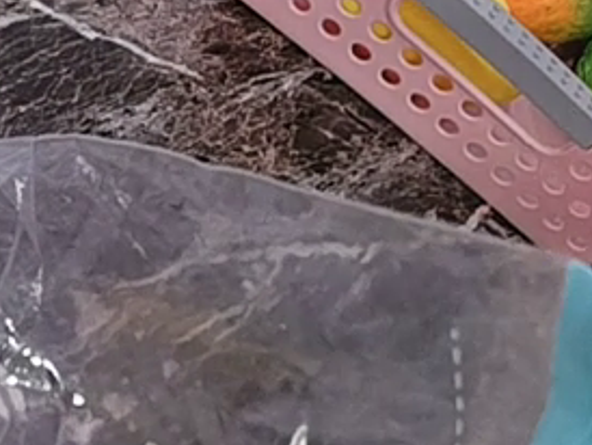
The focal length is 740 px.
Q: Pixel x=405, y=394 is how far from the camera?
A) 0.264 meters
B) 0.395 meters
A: A
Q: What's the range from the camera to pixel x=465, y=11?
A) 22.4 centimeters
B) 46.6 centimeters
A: A
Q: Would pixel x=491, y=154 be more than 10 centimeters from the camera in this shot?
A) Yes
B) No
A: A
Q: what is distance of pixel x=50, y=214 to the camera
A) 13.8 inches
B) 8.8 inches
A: B
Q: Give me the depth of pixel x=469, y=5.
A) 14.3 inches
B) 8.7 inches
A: B
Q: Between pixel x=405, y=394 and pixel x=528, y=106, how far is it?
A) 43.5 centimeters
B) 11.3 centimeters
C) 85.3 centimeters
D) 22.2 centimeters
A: B
